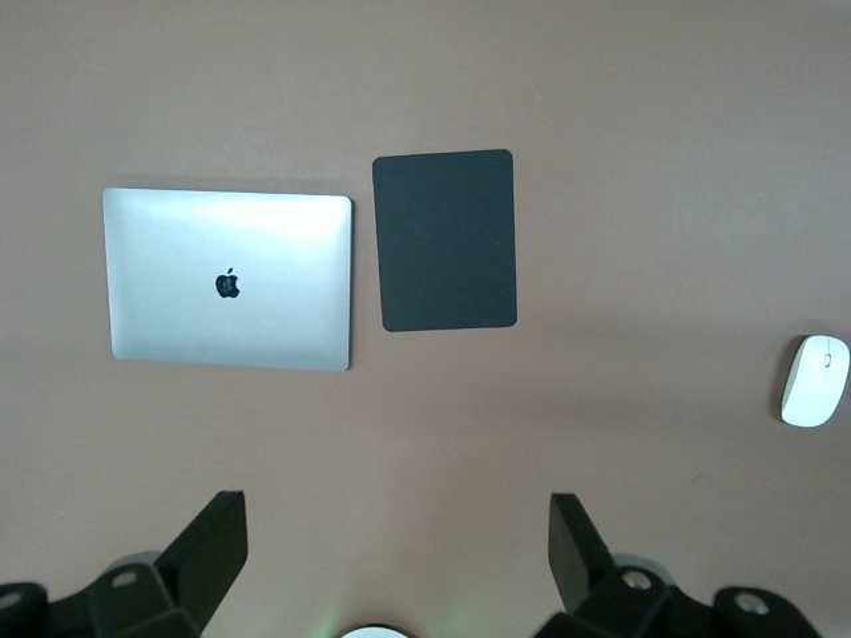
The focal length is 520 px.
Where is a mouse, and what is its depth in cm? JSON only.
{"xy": [819, 366], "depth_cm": 59.5}
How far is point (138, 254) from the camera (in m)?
0.63
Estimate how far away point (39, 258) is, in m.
0.64
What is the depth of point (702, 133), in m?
0.58
